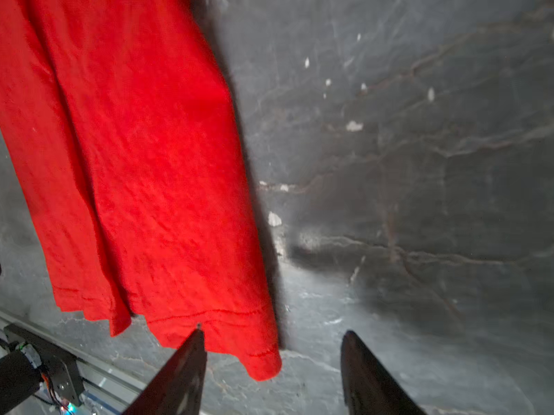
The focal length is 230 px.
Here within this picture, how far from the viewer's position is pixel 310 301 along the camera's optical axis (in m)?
0.123

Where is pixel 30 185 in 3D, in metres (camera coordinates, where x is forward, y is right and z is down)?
(0.212, -0.227, -0.019)

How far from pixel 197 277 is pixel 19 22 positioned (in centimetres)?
20.3

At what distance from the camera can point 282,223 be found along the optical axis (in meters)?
0.120

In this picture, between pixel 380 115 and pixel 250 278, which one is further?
pixel 250 278

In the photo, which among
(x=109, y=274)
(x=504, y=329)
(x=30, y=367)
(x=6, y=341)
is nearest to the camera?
(x=504, y=329)

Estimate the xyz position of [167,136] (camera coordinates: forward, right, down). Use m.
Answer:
(0.127, -0.060, -0.037)

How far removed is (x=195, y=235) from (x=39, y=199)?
186mm

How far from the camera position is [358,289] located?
0.110m

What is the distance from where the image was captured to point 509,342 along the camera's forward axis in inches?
3.51

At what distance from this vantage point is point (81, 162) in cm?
17.2

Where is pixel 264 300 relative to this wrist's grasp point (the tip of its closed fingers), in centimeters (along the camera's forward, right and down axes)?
(3.3, -0.5, -0.3)

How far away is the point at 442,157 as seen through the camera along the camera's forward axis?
85 mm

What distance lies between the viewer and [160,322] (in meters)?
0.168

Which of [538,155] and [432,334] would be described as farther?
[432,334]

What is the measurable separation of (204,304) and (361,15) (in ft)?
0.515

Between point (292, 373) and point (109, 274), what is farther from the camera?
point (109, 274)

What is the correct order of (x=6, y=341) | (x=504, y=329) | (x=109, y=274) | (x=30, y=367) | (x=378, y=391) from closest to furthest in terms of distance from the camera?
1. (x=378, y=391)
2. (x=504, y=329)
3. (x=109, y=274)
4. (x=30, y=367)
5. (x=6, y=341)

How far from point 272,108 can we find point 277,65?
17 mm

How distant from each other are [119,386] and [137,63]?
1.002 feet

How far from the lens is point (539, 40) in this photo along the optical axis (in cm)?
6.9

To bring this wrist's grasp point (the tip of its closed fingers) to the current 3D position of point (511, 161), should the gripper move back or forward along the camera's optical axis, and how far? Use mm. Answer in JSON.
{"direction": "back", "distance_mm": 17}

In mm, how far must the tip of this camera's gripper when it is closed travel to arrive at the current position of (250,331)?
39

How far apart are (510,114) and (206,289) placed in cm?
15.4

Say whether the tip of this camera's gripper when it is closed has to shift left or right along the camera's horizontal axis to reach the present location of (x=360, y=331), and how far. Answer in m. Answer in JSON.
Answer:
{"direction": "right", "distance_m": 0.043}

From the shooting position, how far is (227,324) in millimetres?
138

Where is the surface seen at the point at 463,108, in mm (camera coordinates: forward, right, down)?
(79, 63, -31)
